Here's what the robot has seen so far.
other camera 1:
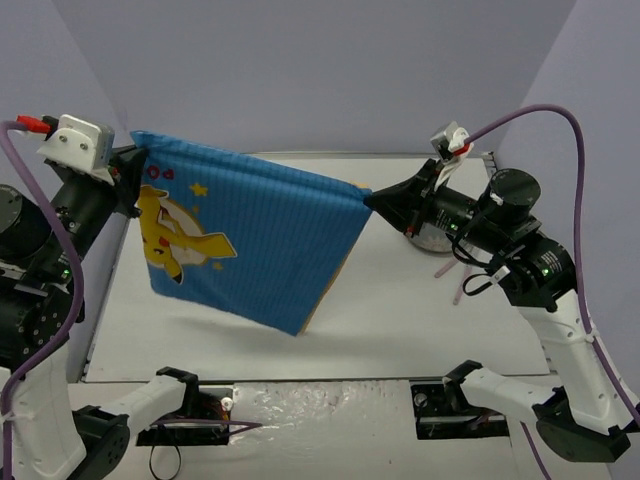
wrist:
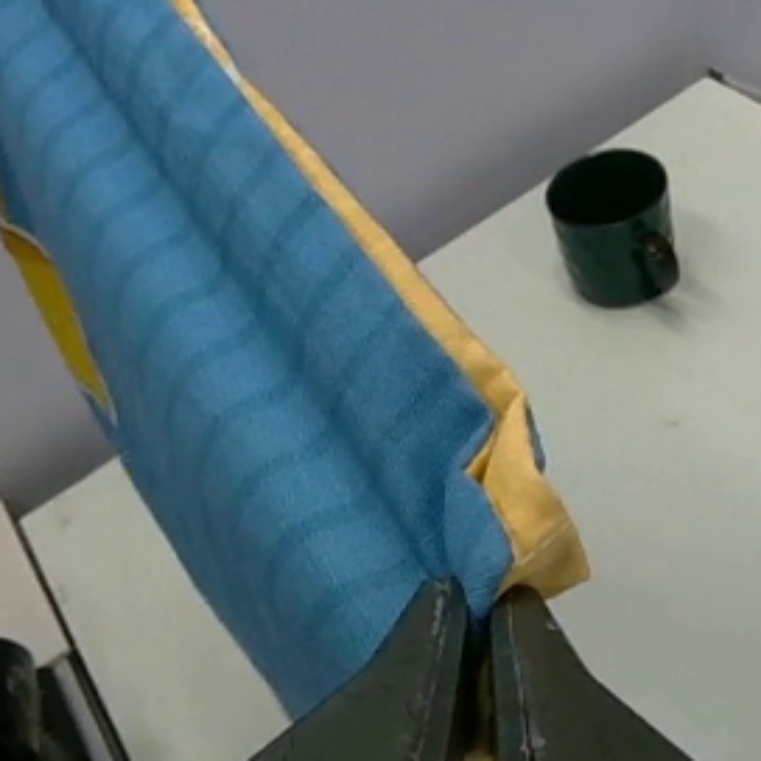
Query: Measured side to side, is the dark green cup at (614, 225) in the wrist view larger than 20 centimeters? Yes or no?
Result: no
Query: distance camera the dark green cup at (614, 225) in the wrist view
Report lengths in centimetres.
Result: 77 centimeters
